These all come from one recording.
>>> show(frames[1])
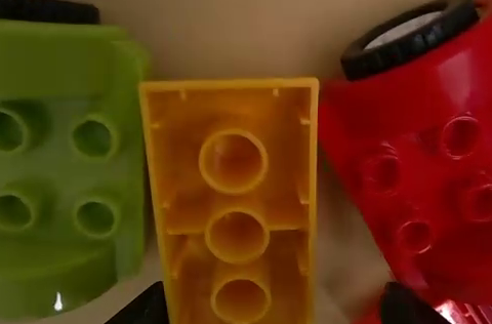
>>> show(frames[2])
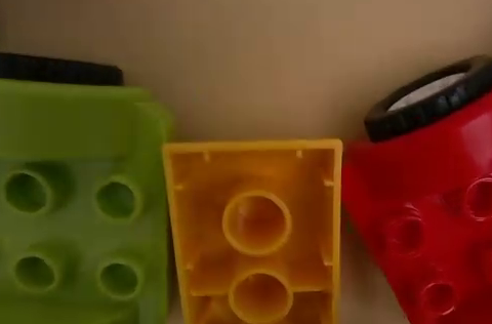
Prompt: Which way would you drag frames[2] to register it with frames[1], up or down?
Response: Up

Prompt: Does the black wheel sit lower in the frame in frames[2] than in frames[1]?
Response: Yes

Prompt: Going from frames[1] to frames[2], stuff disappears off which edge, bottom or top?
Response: Bottom

